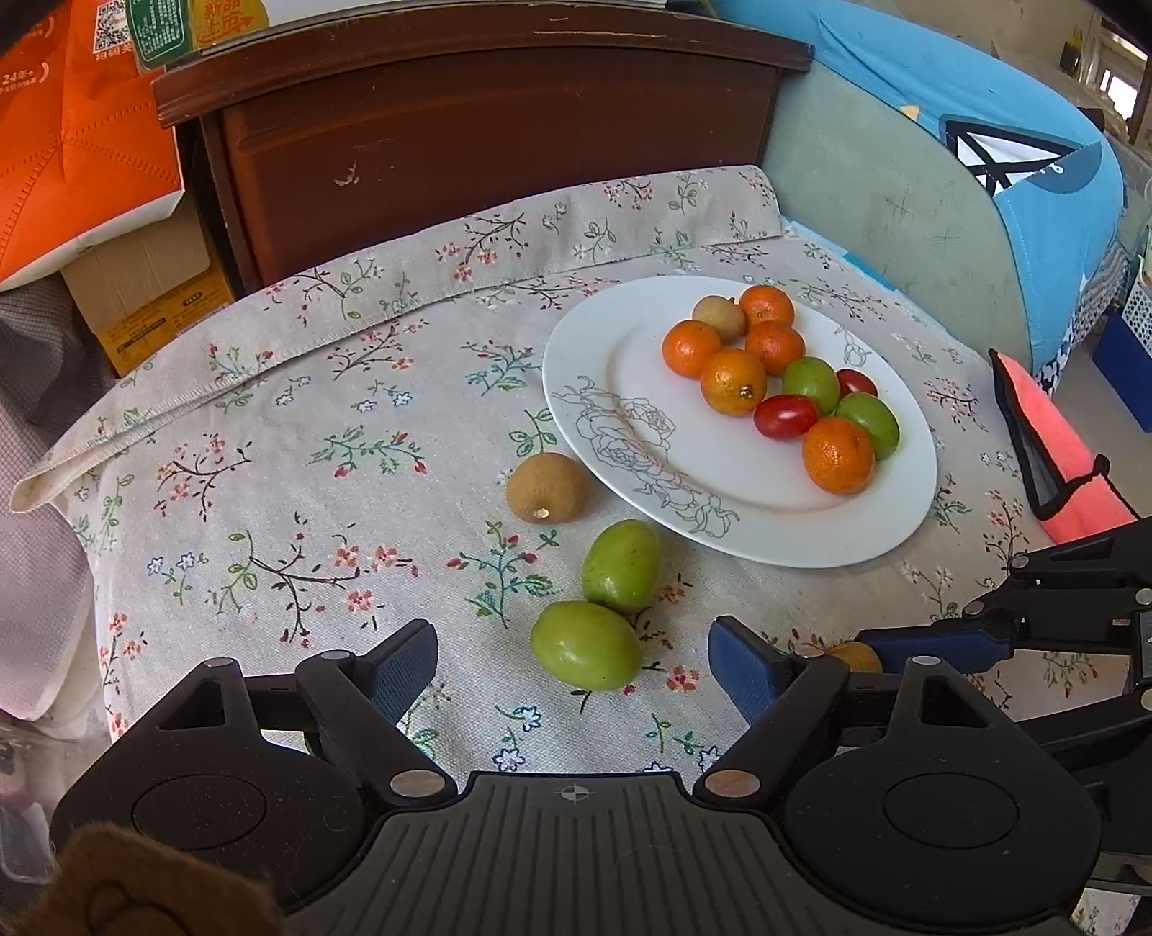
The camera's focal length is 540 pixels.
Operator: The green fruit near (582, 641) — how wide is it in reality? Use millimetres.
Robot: 36 millimetres.
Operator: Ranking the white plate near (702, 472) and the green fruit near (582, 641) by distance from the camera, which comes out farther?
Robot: The white plate.
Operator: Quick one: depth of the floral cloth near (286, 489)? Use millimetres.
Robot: 210 millimetres.
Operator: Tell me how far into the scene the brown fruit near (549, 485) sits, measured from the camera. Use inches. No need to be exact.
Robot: 8 inches.
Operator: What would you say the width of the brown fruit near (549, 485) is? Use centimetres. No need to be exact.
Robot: 3 centimetres.
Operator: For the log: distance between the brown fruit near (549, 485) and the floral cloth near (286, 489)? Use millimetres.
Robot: 118 millimetres.
